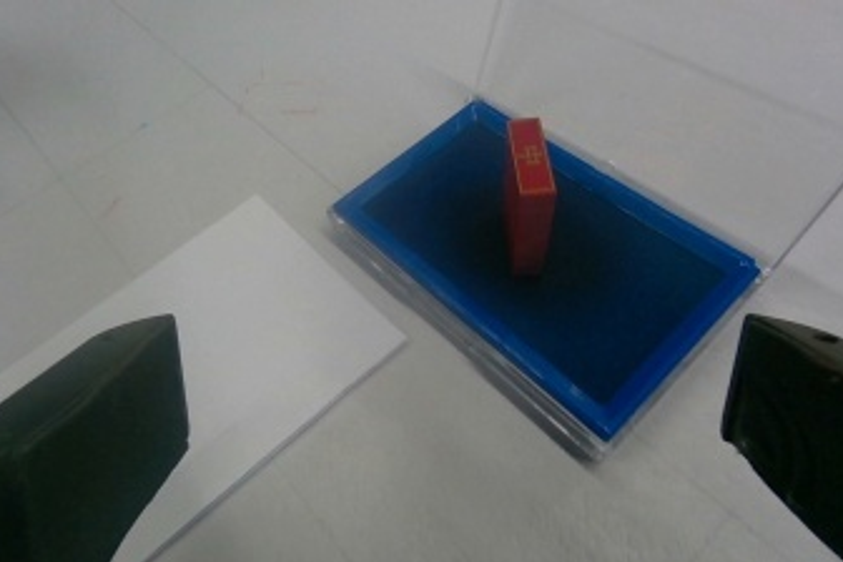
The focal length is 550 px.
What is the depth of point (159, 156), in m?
0.27
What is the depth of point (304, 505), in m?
0.17
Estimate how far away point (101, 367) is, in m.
0.07
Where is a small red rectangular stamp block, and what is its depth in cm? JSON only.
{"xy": [528, 191], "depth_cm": 15.5}
